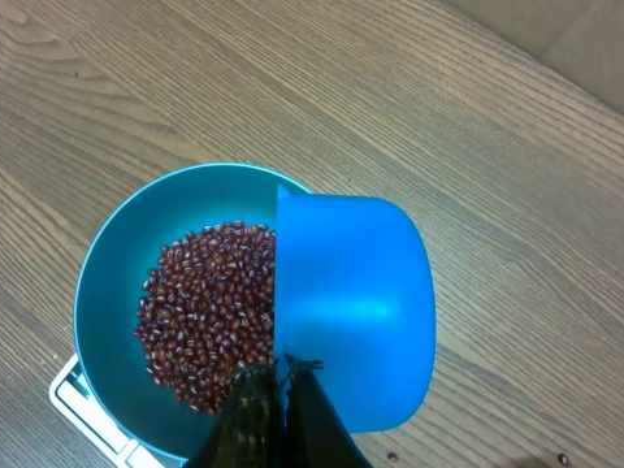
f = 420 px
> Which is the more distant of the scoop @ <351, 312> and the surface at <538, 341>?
surface at <538, 341>
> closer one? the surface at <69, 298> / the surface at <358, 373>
surface at <358, 373>
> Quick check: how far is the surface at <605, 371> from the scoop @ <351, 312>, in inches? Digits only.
13.0
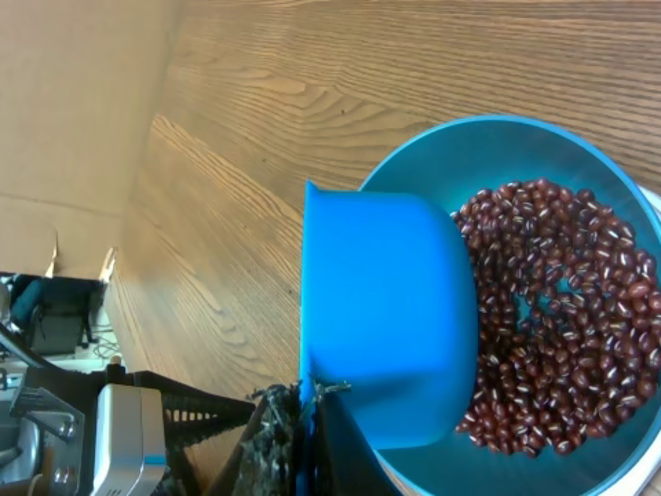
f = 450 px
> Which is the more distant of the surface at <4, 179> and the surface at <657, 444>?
surface at <4, 179>
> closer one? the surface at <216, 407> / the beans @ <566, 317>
beans @ <566, 317>
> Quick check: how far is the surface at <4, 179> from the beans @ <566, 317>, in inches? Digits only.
35.3
